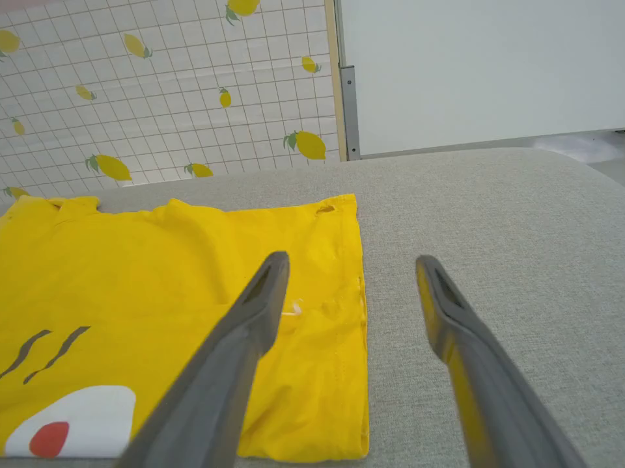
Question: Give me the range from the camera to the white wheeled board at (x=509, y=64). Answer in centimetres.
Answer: From the viewpoint of this photo, the white wheeled board at (x=509, y=64) is 91.6cm away.

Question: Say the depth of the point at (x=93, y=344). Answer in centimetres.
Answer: The point at (x=93, y=344) appears at a camera distance of 23.2cm.

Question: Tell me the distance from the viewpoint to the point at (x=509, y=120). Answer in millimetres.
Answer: The point at (x=509, y=120) is at a depth of 1017mm.

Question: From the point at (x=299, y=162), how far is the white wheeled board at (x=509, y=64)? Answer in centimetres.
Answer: The Euclidean distance from the point at (x=299, y=162) to the white wheeled board at (x=509, y=64) measures 70.8cm.

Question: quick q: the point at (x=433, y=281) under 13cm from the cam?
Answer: yep

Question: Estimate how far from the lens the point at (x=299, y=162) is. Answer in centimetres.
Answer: The depth of the point at (x=299, y=162) is 94.2cm.

